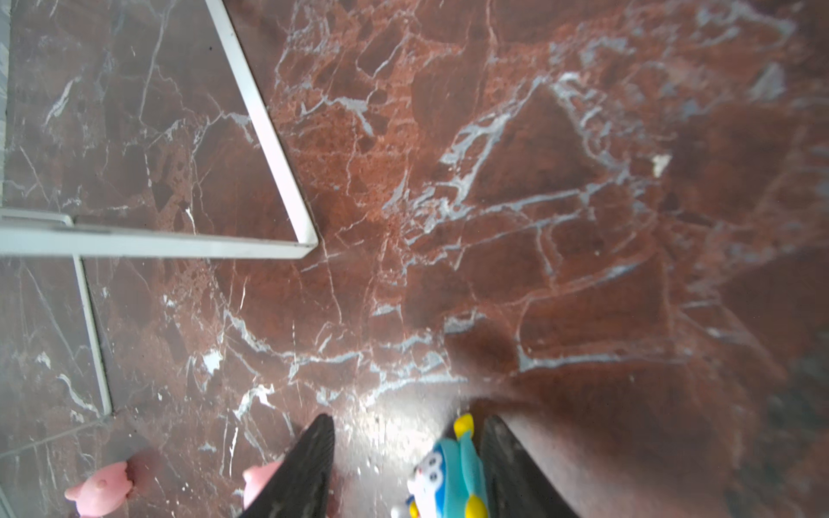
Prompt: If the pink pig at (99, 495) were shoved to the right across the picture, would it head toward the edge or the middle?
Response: the middle

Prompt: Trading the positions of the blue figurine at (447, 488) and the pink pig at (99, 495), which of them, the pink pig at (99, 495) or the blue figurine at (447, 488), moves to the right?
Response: the pink pig

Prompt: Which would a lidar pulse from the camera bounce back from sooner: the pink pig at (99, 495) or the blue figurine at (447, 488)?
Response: the blue figurine

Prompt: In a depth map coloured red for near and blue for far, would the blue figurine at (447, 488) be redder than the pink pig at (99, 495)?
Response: yes

